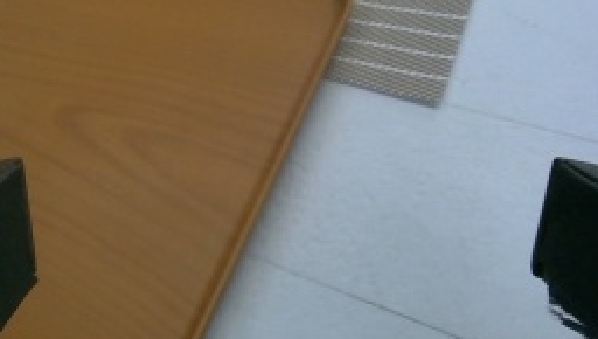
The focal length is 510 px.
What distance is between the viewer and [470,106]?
223mm

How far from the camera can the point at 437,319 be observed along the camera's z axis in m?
0.183

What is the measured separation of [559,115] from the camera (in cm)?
21.9

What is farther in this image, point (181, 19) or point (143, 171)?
point (181, 19)

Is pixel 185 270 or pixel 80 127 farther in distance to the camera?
pixel 80 127

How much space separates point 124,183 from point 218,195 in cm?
4.1

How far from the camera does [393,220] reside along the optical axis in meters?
0.200

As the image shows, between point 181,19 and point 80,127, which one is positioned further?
point 181,19

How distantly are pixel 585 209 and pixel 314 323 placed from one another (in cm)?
11.4

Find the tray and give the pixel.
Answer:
(183, 97)

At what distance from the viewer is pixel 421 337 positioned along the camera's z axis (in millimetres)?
180

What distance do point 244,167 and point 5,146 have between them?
11.4 cm

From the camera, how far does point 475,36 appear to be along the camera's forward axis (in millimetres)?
240

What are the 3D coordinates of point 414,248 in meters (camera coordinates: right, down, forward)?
(0.041, 0.029, 0.195)

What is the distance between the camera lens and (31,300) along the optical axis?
186mm

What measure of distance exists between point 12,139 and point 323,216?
14.8cm

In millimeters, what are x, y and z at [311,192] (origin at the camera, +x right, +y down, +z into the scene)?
(4, 9, 207)

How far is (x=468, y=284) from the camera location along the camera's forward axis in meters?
0.188
